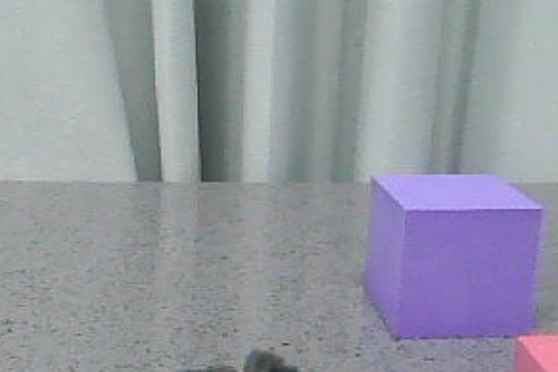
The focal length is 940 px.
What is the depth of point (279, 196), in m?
0.64
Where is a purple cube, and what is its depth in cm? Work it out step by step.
Pixel: (453, 246)
Endpoints: (369, 255), (537, 255)
Size in pixels = 537 - 369 = 168 px
Actual size ~ 7.9 cm
Depth = focal length * actual size / size in pixels = 940 * 7.9 / 168 = 44.2 cm
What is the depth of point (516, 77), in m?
0.68
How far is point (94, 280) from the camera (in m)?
0.48
